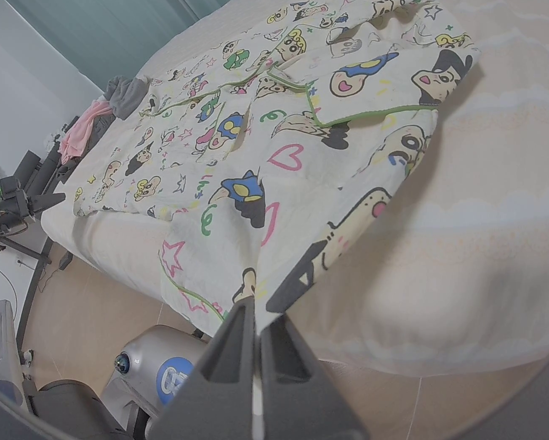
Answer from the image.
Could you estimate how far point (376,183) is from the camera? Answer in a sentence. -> Measured from the camera, point (376,183) is 0.084 m away.
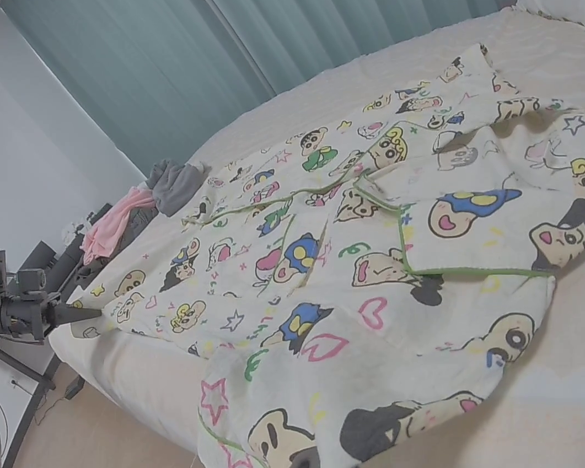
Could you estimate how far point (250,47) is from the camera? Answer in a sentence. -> Measured from the camera, point (250,47) is 1.614 m away.
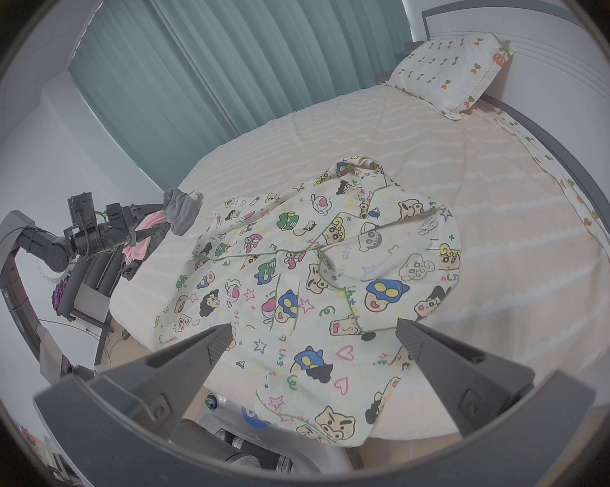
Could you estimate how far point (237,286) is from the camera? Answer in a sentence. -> Measured from the camera, point (237,286) is 0.318 m away.
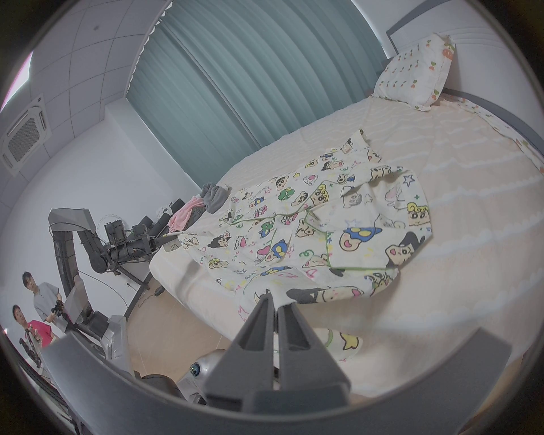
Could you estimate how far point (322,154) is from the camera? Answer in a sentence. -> Measured from the camera, point (322,154) is 0.464 m away.
